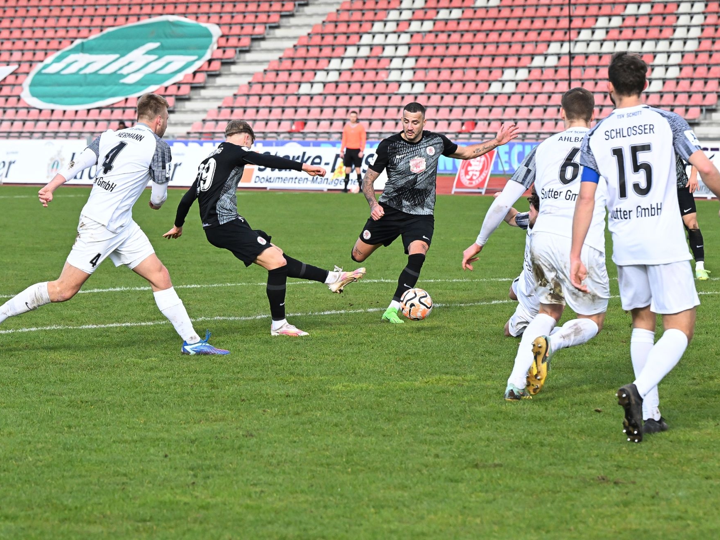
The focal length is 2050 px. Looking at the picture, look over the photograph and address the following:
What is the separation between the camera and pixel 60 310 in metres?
18.8

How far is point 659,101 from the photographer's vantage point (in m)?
57.1

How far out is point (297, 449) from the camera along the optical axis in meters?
9.62

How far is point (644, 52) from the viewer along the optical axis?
196ft

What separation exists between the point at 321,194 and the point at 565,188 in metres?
38.8

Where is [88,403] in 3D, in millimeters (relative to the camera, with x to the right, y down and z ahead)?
(-1546, 759, 11667)

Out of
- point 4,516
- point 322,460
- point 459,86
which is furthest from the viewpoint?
point 459,86

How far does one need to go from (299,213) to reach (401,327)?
23162 millimetres

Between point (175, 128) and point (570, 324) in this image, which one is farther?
point (175, 128)

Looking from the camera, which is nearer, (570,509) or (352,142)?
(570,509)

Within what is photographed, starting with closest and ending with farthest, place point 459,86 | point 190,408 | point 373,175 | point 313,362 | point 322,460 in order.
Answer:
point 322,460, point 190,408, point 313,362, point 373,175, point 459,86

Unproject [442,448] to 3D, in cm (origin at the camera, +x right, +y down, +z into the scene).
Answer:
(39, 84, 964)

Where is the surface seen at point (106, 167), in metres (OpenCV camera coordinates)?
(-1.81, -0.73, 14.64)

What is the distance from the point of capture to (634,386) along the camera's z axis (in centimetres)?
961

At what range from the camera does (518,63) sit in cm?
6220

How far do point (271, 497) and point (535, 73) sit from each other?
5341 centimetres

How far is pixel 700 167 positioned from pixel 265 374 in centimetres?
446

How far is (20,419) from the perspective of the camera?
10.9 meters

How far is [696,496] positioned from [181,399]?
4.36 metres

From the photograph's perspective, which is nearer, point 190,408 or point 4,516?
point 4,516

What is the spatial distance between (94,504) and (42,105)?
6493 centimetres

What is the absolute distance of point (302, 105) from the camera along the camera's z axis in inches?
2581

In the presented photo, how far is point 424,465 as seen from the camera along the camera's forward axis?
9.10 m
